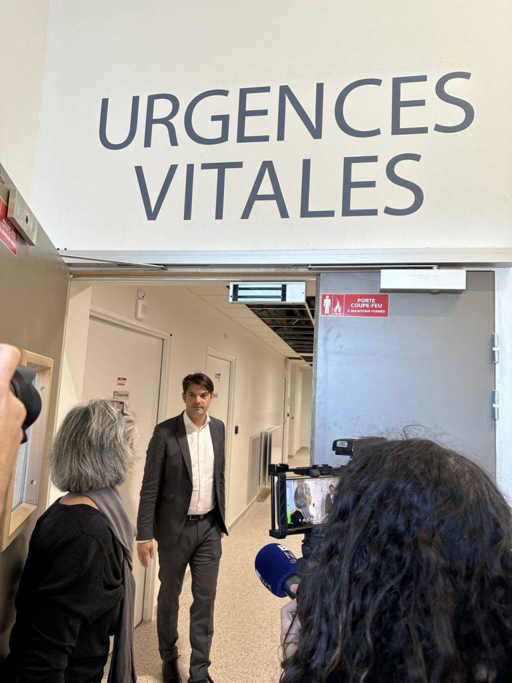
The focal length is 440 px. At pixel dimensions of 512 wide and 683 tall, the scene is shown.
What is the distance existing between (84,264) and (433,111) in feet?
4.78

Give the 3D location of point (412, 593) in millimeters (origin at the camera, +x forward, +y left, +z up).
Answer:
(545, -194, -313)

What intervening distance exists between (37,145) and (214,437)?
1.80 m

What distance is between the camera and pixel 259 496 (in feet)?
22.2

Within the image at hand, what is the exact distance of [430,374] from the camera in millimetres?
1529

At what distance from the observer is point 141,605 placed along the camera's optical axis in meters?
3.01

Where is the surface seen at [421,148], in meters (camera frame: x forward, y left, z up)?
(1.60, -0.61, 0.71)

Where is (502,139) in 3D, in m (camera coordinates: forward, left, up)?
(1.56, -0.88, 0.72)

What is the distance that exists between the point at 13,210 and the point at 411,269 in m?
1.24

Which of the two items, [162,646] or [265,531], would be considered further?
[265,531]

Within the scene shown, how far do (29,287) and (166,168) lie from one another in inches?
31.9

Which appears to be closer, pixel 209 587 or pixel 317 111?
pixel 317 111

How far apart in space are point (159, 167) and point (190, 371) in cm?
207

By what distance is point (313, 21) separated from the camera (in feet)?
5.69

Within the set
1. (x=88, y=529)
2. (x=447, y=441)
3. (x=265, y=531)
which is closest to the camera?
(x=88, y=529)

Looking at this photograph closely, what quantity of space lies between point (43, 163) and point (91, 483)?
1383mm

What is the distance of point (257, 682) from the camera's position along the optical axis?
247 cm

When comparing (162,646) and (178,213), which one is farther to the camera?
(162,646)

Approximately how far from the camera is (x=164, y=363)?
10.4 feet

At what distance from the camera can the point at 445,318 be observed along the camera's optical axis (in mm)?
1542

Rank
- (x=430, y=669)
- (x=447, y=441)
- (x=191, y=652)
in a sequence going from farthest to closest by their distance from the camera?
1. (x=191, y=652)
2. (x=447, y=441)
3. (x=430, y=669)

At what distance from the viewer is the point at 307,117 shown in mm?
1712

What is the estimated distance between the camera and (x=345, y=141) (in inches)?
65.7
